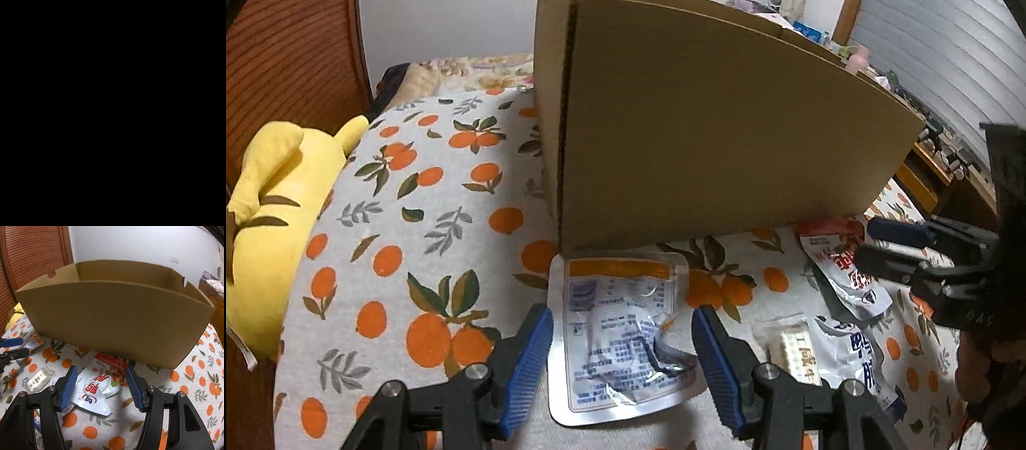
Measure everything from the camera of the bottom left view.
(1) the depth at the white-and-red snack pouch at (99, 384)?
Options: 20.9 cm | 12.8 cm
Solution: 12.8 cm
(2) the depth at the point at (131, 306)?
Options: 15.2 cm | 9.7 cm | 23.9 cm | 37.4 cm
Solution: 9.7 cm
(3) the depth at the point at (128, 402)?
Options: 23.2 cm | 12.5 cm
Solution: 12.5 cm
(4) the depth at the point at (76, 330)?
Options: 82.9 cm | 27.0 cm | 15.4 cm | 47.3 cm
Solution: 15.4 cm
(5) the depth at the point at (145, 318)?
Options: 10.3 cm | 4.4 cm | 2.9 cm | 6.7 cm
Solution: 10.3 cm
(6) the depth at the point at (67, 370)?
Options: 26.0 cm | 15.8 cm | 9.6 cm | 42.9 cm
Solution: 15.8 cm
